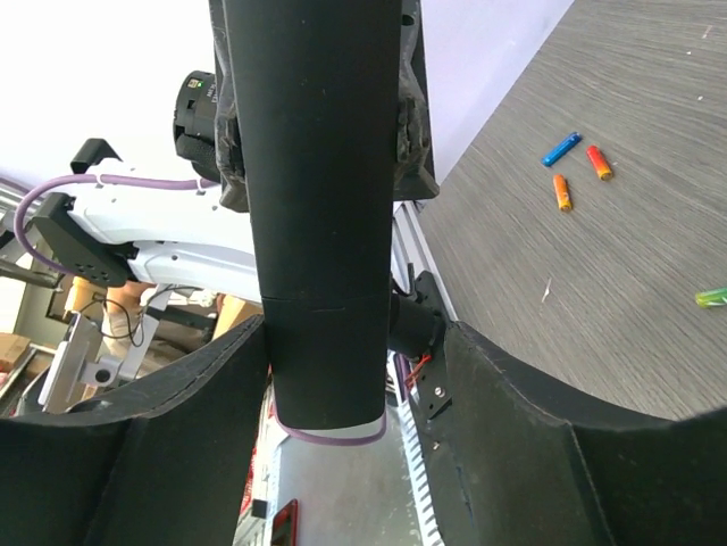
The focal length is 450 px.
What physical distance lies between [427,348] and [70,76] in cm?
59.9

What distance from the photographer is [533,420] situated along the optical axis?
69 mm

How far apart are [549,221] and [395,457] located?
29.8cm

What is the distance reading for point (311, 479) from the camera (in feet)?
2.120

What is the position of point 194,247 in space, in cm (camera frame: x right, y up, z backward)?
(-16.3, 2.4, -42.5)

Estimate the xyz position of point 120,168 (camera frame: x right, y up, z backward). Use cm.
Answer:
(-21.0, 8.9, -37.9)

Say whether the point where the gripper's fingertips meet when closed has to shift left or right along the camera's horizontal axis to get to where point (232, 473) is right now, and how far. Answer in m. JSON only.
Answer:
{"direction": "left", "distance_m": 0.028}

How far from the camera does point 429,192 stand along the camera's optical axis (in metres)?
0.172

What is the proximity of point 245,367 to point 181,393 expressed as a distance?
0.033 m

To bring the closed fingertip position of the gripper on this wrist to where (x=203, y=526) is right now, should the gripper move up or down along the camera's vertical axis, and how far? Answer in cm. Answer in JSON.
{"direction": "down", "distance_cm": 3.2}

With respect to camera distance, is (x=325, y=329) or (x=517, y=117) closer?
(x=325, y=329)

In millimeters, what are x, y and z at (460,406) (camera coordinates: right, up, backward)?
(26, -36, -119)

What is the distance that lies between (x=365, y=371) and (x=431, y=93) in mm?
597

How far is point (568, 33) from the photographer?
531mm

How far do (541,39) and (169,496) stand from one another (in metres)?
0.691

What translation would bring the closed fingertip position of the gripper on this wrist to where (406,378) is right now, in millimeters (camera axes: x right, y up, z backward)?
(51, -106, -373)

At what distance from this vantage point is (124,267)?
429 mm

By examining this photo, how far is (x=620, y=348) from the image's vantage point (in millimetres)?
312

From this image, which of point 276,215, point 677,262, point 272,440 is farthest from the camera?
point 272,440

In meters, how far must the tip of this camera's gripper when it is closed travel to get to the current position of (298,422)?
0.038

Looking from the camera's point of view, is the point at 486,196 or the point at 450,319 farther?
the point at 486,196

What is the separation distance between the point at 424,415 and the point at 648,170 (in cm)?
30.7

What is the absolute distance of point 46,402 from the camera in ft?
1.886

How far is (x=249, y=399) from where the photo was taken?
117mm

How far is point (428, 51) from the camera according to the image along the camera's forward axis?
2.031 ft

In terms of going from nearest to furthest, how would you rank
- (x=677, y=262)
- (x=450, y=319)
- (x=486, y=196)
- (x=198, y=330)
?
(x=677, y=262) < (x=450, y=319) < (x=486, y=196) < (x=198, y=330)

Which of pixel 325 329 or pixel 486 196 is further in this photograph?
pixel 486 196
